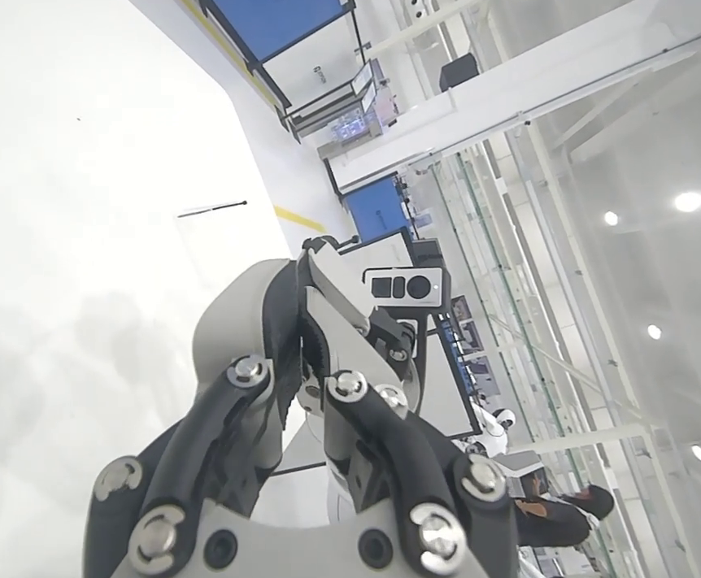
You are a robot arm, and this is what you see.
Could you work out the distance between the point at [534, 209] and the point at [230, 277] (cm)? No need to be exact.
442
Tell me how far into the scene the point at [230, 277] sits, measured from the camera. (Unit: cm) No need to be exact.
44
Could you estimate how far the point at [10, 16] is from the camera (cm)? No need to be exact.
24
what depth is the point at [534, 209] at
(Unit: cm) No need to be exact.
424
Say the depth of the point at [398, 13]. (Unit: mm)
3779
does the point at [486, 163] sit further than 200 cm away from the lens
yes
